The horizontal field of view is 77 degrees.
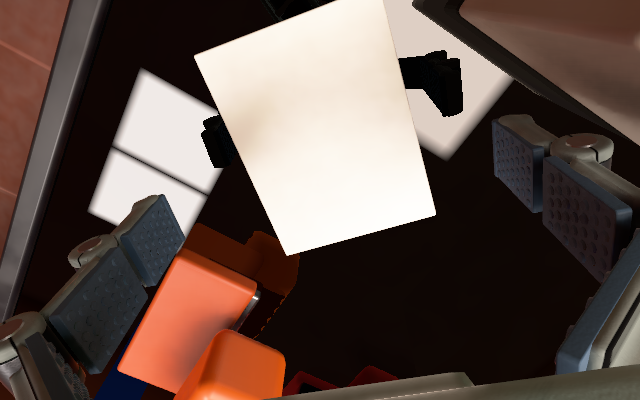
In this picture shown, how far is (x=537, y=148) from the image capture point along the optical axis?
0.13 metres

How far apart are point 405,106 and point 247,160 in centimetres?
8.5

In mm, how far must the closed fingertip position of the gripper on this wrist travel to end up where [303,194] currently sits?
49

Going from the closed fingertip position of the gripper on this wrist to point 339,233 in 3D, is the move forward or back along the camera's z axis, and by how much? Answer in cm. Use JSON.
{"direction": "forward", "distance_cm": 5.9}

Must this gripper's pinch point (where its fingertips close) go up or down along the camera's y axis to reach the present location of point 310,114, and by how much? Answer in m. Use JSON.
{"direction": "up", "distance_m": 0.035}

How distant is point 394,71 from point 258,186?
91mm

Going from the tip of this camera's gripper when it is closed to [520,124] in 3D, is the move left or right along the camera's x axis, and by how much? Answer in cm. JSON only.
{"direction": "right", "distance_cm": 6.9}

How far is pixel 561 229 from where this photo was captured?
0.12 metres

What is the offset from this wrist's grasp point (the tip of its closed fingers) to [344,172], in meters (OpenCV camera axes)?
(0.011, -0.008, 0.041)

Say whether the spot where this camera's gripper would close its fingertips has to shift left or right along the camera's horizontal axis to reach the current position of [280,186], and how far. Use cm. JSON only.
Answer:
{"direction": "left", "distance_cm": 2.4}

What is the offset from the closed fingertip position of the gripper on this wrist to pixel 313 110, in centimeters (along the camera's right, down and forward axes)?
(-0.6, -3.7, 2.6)

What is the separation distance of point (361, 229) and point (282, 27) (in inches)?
4.46

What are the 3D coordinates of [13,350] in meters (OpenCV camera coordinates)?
(-0.078, 0.038, 0.102)

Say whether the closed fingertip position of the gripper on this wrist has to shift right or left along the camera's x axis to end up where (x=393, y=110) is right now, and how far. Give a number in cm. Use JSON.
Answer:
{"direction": "right", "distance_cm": 3.4}

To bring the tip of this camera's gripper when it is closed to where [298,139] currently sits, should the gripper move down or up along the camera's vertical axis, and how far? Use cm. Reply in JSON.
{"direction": "up", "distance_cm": 2.4}

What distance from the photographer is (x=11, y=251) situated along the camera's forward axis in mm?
240

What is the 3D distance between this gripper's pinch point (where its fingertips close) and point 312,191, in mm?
47

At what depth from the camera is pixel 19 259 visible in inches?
9.55

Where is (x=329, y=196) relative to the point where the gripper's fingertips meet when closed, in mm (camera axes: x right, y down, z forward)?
(3, 5, 48)

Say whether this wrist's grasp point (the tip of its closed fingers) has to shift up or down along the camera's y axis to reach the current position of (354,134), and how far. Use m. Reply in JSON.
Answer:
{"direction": "up", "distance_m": 0.026}
